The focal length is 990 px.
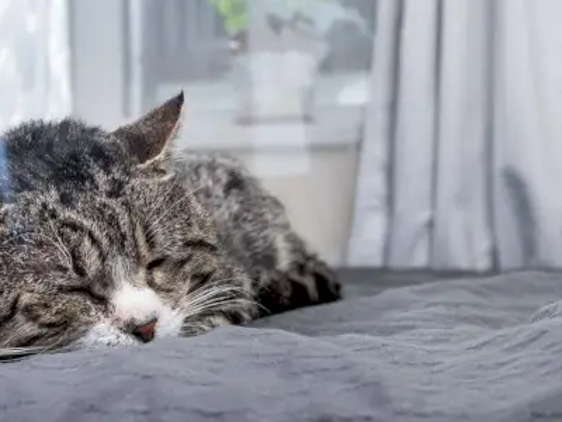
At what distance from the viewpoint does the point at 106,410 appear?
80 centimetres

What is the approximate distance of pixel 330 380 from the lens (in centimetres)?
82

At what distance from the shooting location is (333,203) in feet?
8.28

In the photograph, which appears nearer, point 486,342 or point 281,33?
point 486,342

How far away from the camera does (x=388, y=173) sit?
2.38 meters

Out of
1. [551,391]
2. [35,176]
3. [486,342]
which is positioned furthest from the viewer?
[35,176]

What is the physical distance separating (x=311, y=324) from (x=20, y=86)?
1.40 meters

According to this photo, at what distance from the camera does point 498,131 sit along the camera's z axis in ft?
7.59

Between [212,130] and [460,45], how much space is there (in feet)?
2.28

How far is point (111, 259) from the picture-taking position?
1.14m

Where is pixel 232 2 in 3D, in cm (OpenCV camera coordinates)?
(-13, -55, 260)

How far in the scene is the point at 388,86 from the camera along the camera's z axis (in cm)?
236

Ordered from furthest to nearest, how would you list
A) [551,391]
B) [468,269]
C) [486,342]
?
[468,269], [486,342], [551,391]

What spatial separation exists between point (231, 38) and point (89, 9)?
386mm

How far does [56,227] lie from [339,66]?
1564mm

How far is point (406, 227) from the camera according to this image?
235 cm

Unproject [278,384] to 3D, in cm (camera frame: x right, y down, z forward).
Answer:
(0, 14, 81)

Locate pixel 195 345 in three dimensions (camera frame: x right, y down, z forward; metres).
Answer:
(-0.08, 0.13, 0.93)

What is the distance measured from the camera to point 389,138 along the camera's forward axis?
238cm

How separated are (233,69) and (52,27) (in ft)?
1.59

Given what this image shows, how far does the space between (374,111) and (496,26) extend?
34 centimetres

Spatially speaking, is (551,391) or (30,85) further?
(30,85)

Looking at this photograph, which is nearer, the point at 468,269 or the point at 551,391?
the point at 551,391
